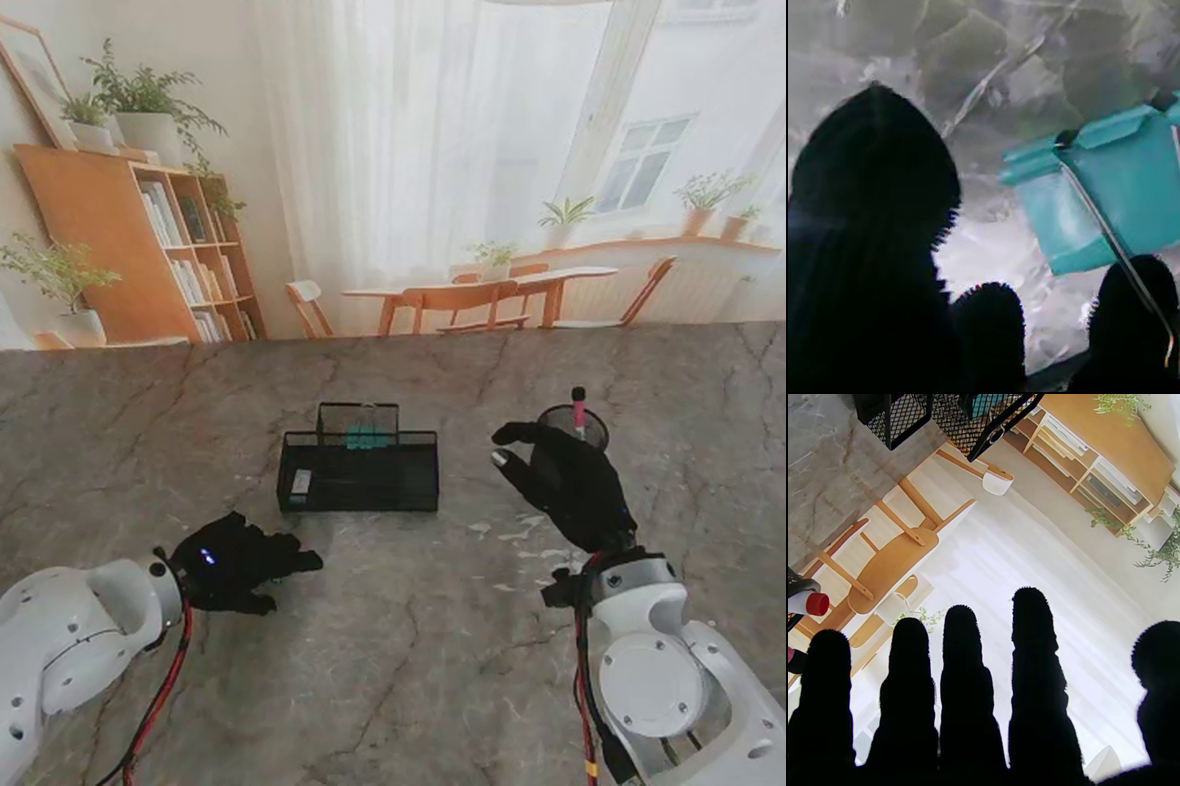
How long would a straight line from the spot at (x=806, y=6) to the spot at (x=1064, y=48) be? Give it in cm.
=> 3.9 cm
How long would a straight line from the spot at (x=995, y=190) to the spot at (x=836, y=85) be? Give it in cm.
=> 4.6 cm
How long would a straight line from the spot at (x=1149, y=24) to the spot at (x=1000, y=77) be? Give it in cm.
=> 2.8 cm
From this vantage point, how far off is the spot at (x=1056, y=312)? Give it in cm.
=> 23.4 cm
